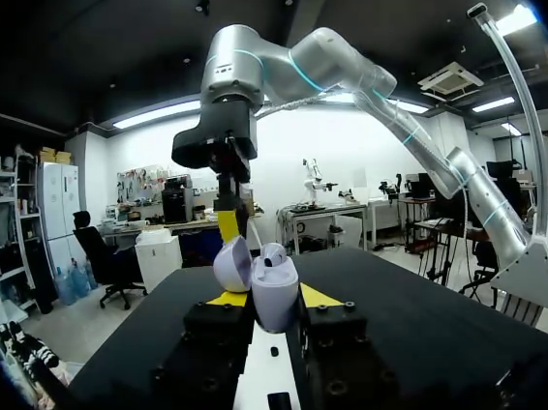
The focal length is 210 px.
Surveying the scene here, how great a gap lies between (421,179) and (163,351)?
4.354 meters

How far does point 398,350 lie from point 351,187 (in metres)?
3.293

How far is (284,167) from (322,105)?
1.378 m

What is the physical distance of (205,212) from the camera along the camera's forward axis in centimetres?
260.4

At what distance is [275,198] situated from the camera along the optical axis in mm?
3159

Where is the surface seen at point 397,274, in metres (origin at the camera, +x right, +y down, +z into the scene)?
(0.313, 0.175, 0.430)

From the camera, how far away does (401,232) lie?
324.0 cm

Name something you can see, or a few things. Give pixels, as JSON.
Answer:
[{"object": "case", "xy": [274, 291]}]

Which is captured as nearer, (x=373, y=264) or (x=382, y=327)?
(x=382, y=327)

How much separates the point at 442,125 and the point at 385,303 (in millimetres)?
4969

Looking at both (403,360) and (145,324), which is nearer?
(403,360)

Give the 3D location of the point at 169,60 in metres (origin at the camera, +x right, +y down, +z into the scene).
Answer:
(-1.593, -2.205, 2.228)

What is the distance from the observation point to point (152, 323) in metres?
0.316

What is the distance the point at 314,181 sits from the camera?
2.682m

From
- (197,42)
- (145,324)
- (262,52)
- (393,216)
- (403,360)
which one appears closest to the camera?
(403,360)

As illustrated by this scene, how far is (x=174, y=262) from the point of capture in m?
2.010

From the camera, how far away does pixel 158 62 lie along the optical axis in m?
2.183

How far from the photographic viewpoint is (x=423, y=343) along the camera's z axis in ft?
0.597
